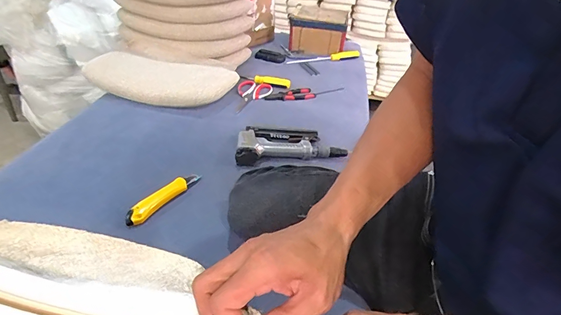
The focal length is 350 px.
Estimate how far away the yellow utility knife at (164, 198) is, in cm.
66.5
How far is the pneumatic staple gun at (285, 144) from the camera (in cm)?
82.8
